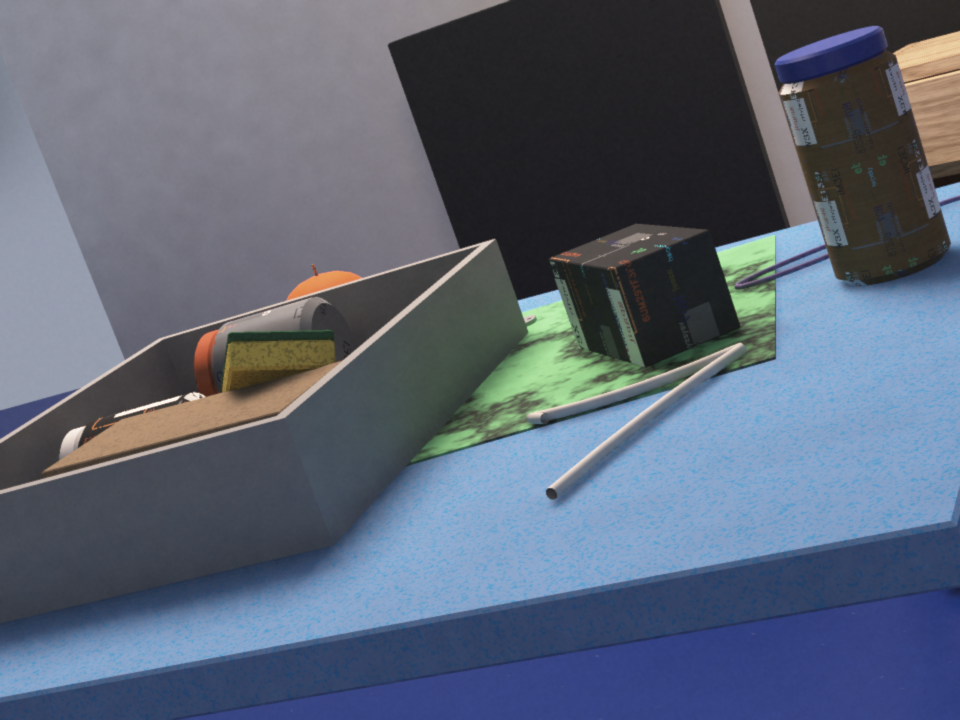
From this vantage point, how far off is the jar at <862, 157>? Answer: 41.2 inches
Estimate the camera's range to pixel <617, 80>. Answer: 170.1 inches
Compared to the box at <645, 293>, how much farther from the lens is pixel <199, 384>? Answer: 7.4 inches
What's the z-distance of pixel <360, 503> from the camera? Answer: 38.1 inches
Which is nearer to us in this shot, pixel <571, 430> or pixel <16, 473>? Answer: Pixel <571, 430>
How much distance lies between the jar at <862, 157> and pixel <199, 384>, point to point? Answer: 19.7 inches
